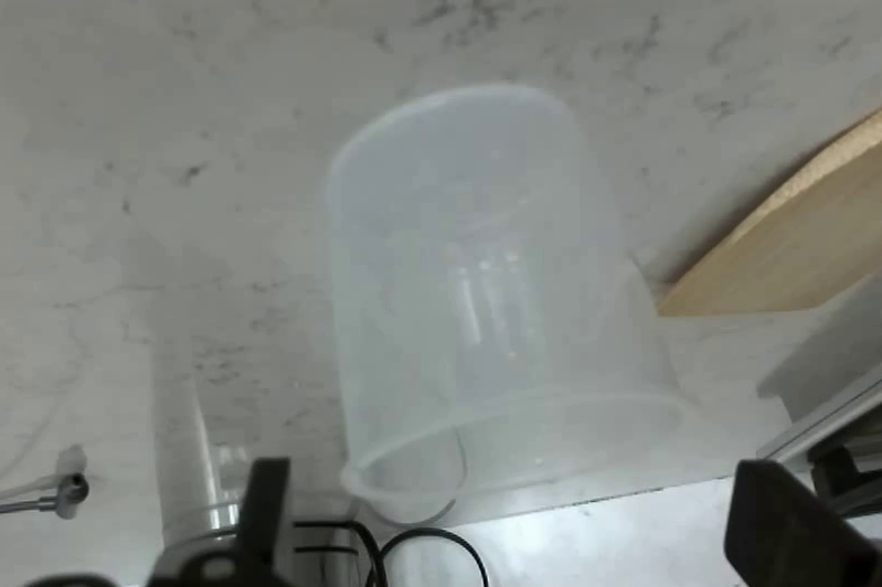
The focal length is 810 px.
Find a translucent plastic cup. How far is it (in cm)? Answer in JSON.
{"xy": [509, 390], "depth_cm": 12.3}
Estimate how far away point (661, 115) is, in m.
0.166
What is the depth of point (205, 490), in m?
0.410
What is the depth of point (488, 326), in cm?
12.8
